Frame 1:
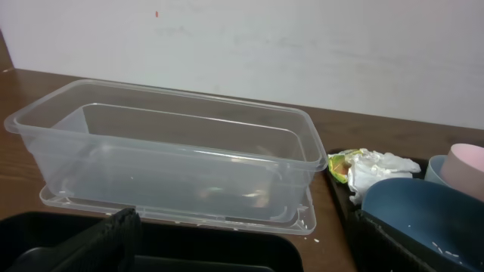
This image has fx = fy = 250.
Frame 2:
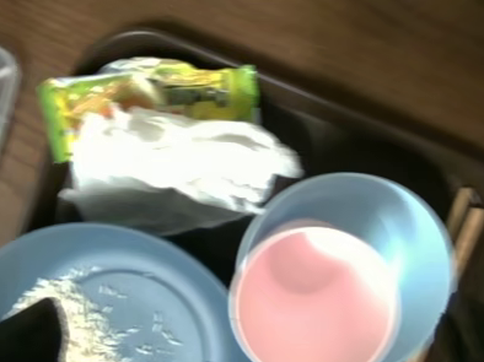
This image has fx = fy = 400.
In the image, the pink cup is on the right.
